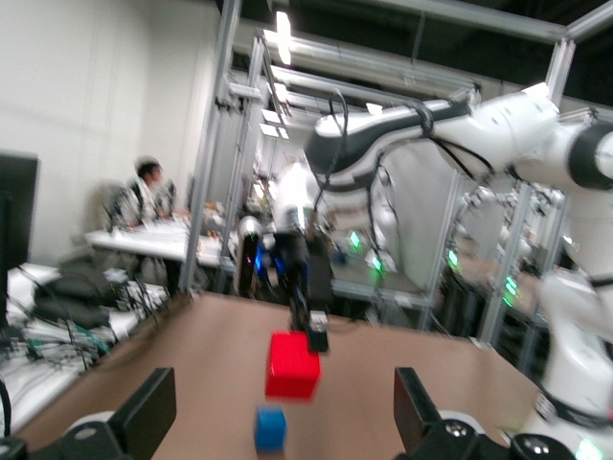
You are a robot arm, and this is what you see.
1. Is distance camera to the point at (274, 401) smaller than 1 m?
Yes
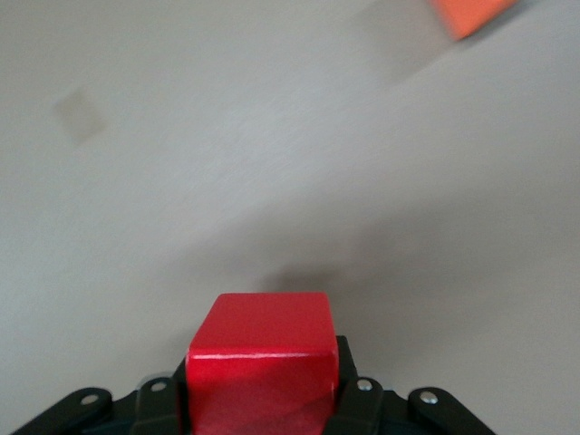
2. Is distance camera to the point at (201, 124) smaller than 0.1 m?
No
